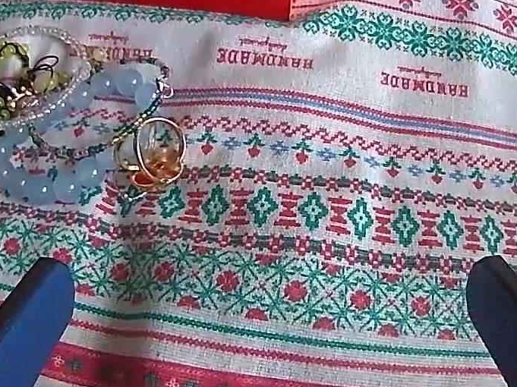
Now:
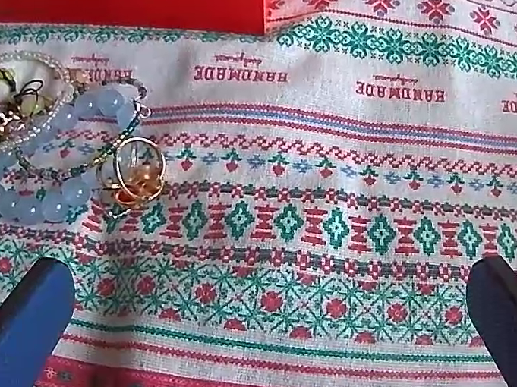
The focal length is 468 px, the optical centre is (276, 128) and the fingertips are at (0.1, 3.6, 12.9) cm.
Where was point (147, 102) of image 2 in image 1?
[169, 83]
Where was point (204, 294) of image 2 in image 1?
[225, 281]
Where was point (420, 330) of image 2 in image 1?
[442, 324]
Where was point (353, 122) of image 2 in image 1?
[377, 113]
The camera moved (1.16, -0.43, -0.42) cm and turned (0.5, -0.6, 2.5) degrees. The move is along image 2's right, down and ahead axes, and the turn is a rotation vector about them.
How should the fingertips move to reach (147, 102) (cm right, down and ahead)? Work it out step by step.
Same point in image 1: (169, 83)
Lens distortion: small
Without the rotation = (169, 83) rotated by (-0.5, 0.6, -2.5) degrees = (172, 92)
Disparity in x = 172 - 147 = 25 px
Pixels from centre = 172 - 276 = -104 px
Depth = (focal length × move right - pixels from centre × move ahead) / disparity = (468 × 1.16 - (-104) × (-0.42)) / 25 = (542.88 - 43.68) / 25 = 499.2 / 25 = 20.0 cm
Right of the camera ≈ -5.7 cm
Down from the camera ≈ -1.1 cm
From the fingertips = (right, down, depth) - fingertips = (-5.7, -1.1, 20.0) - (0.1, 3.6, 12.9) = (-5.8, -4.7, 7.1) cm
Between the fingers? no
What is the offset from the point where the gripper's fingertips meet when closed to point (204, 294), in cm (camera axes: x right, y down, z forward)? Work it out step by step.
Same point in image 1: (225, 281)
Lens distortion: small
Without the rotation = (225, 281) rotated by (-0.5, 0.6, -2.5) degrees = (237, 287)
Disparity in x = 237 - 204 = 33 px
Pixels from centre = 237 - 276 = -39 px
Depth = (focal length × move right - pixels from centre × move ahead) / disparity = (468 × 1.16 - (-39) × (-0.42)) / 33 = (542.88 - 16.38) / 33 = 526.5 / 33 = 16.0 cm
Right of the camera ≈ -2.6 cm
Down from the camera ≈ 6.0 cm
From the fingertips = (right, down, depth) - fingertips = (-2.6, 6.0, 16.0) - (0.1, 3.6, 12.9) = (-2.7, 2.4, 3.1) cm
Between the fingers? no
